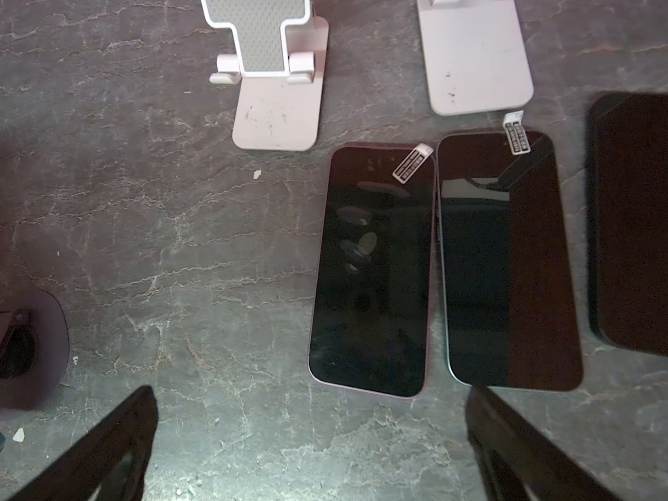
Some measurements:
required jaw opening for the dark phone seen at 372,293 - 6.9 centimetres
the white stand seen at 472,42 camera depth - 22.8 centimetres
